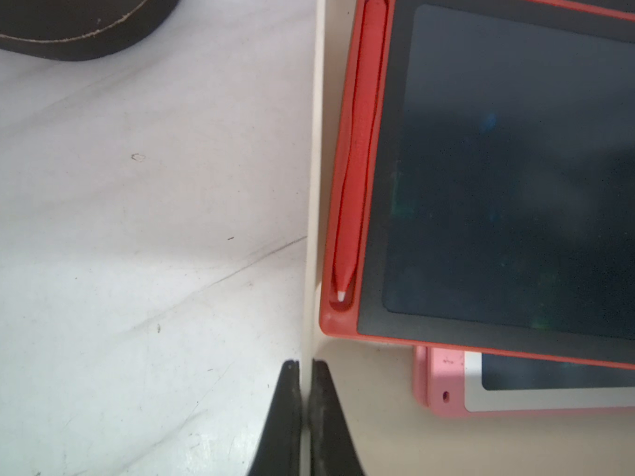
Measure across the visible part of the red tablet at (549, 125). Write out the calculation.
Physical size ~ 14.2 cm
Edges: (524, 356), (563, 0)
Apparent size = sqrt((563 - 524)**2 + (356 - 0)**2) = 358 px
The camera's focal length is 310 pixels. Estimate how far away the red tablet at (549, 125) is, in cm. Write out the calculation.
Depth = focal length * physical size / apparent size = 310 * 14.2 / 358 = 12.3 cm
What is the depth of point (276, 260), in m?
0.15
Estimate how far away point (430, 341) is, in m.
0.12
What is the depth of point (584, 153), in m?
0.14
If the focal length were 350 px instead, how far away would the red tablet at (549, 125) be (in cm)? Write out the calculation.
Depth = focal length * physical size / apparent size = 350 * 14.2 / 358 = 13.9 cm
